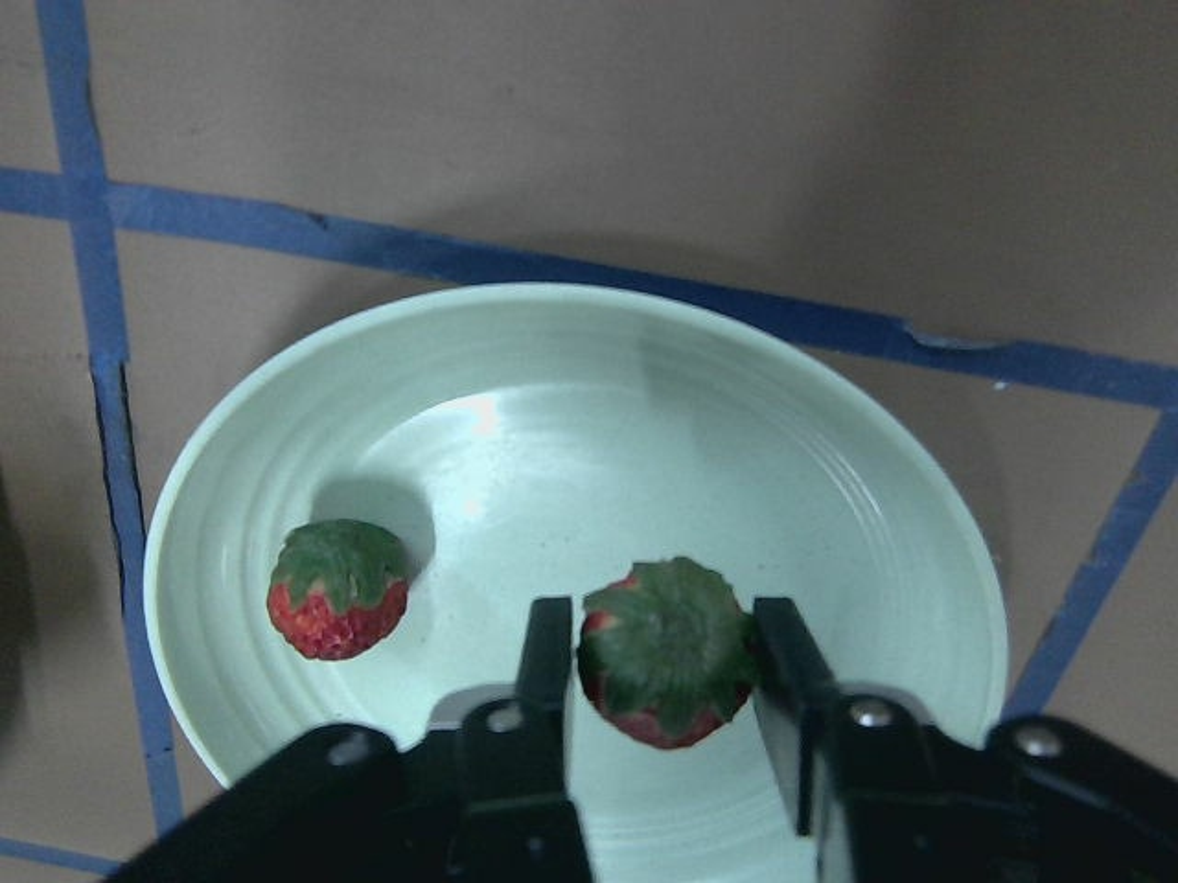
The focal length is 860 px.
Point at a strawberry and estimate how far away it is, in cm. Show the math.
Pixel: (337, 596)
Endpoints: (337, 519), (337, 659)
Apparent size = 659 - 519 = 140 px
Physical size: about 3.1 cm
Distance = focal length * physical size / apparent size = 860 * 3.1 / 140 = 19.0 cm
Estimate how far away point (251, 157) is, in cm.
17.3
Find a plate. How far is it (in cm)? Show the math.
Pixel: (549, 436)
Endpoints: (148, 545), (962, 501)
Apparent size = sqrt((962 - 148)^2 + (545 - 501)^2) = 815 px
Physical size: about 17.1 cm
Distance = focal length * physical size / apparent size = 860 * 17.1 / 815 = 18.0 cm
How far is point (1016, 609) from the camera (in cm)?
20.9
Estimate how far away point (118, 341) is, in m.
0.196
